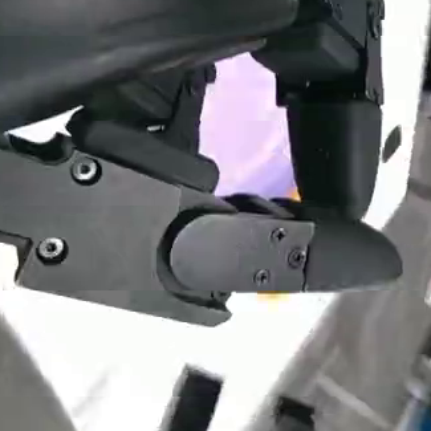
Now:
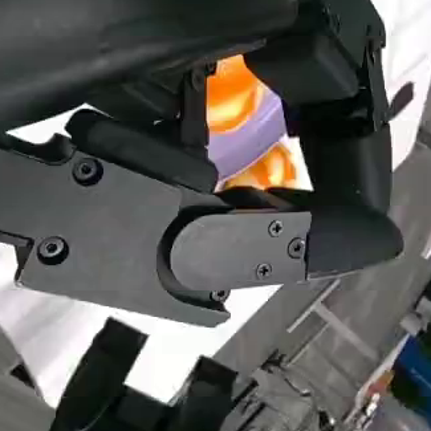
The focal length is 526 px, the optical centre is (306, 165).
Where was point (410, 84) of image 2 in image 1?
[398, 128]
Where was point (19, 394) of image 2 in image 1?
out of view
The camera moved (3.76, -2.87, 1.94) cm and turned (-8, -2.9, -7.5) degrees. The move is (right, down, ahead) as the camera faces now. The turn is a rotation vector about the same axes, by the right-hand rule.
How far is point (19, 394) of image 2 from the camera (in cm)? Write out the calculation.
Same point in image 1: out of view, so can't triangulate
Depth by eye: about 148.6 cm
